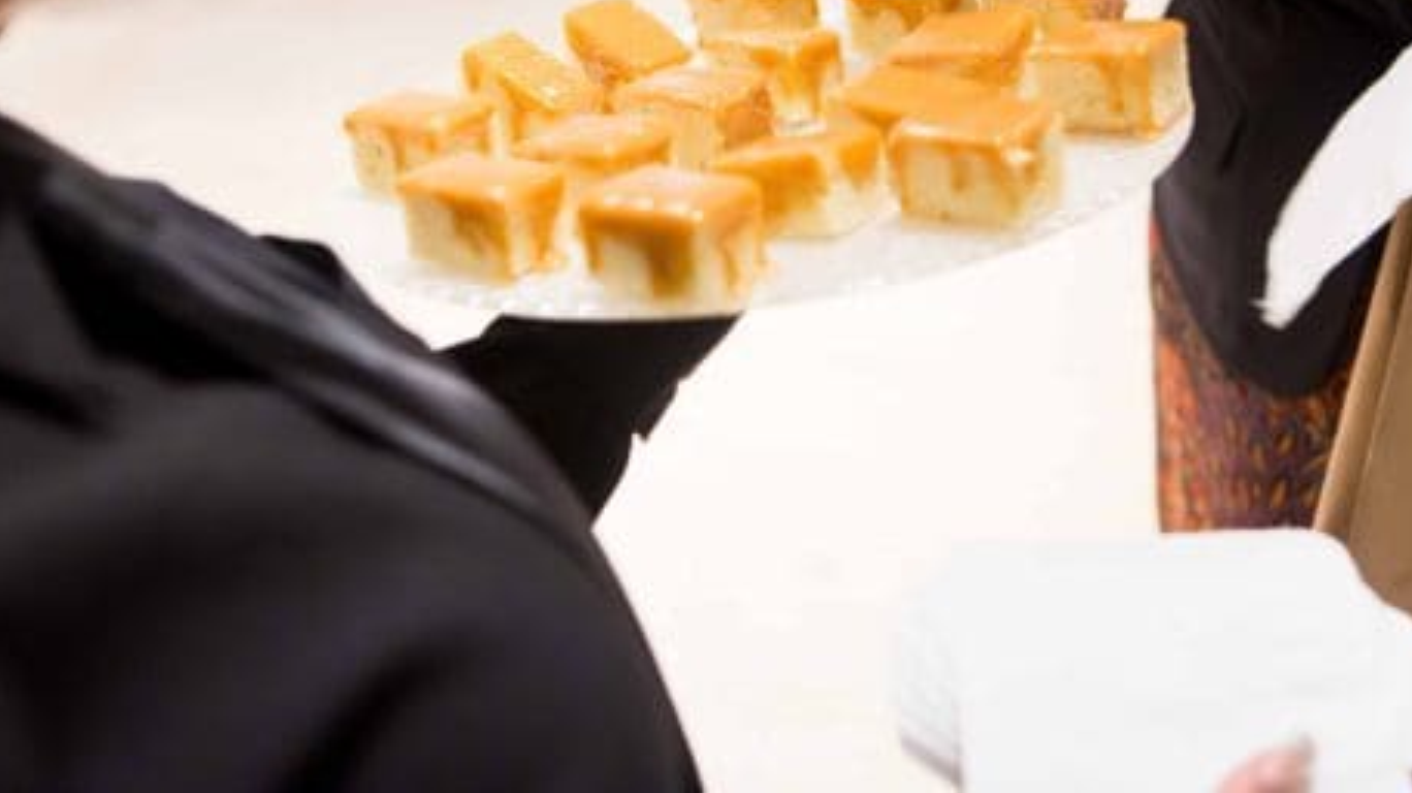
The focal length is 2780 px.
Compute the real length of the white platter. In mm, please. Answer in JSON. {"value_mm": 289}
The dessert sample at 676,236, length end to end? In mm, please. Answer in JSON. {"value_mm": 62}
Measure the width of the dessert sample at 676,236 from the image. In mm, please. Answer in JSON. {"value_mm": 44}
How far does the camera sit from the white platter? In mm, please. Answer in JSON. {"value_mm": 967}
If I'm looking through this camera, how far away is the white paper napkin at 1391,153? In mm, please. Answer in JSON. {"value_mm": 891}
